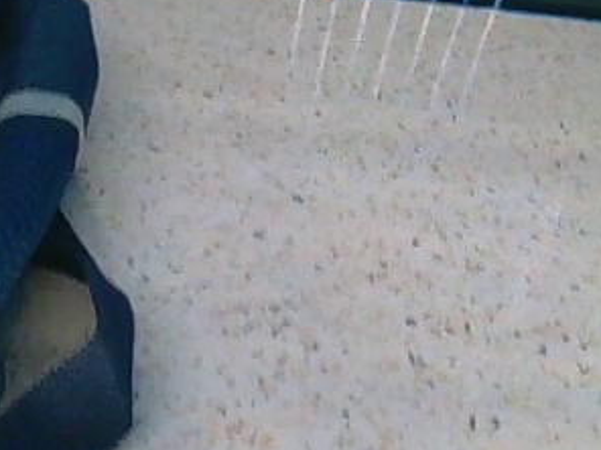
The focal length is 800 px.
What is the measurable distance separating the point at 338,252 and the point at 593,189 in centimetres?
12.0

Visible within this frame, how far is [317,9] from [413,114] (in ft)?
0.329

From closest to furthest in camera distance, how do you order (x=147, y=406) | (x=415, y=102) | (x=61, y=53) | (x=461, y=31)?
(x=147, y=406)
(x=61, y=53)
(x=415, y=102)
(x=461, y=31)

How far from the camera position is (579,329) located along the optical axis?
260 millimetres

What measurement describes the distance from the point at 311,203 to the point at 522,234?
77 millimetres

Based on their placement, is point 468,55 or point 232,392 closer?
point 232,392

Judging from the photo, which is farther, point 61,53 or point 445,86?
point 445,86

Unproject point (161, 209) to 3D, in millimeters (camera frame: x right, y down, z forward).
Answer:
(-48, -5, 272)

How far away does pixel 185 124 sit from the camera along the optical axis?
1.036 ft

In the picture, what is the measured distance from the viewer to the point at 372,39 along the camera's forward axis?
401 millimetres

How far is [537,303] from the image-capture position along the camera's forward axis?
26.6cm

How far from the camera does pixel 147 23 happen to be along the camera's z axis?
378 mm

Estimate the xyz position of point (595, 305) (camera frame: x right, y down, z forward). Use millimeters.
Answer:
(97, 27, 271)

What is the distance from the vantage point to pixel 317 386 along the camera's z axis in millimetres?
221

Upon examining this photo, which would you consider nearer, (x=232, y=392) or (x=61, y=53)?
(x=232, y=392)

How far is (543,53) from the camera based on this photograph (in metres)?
0.421

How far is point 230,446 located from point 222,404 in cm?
1.4

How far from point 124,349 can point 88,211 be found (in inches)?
3.04

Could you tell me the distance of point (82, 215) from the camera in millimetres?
262

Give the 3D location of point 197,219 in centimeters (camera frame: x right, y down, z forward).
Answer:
(-3.5, -0.1, 27.0)

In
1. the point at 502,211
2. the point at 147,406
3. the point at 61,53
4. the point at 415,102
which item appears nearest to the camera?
the point at 147,406

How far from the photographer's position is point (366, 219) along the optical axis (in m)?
0.286

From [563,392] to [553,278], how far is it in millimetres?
52
